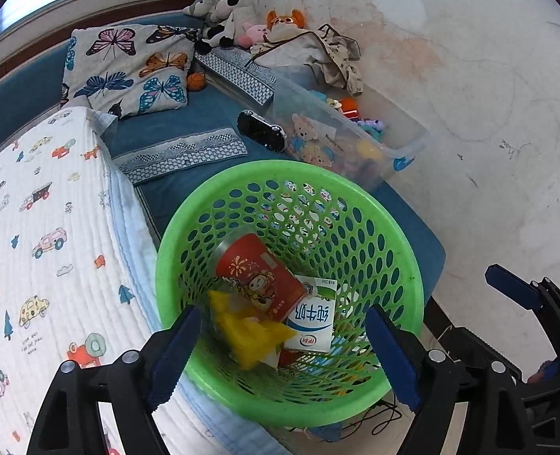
Which is closer: pixel (264, 84), pixel (409, 294)? Answer: pixel (409, 294)
If I'm looking through this camera, how far away is pixel (144, 254)? Answer: about 192 mm
pixel (233, 48) or pixel (391, 291) nearer to camera Answer: pixel (391, 291)
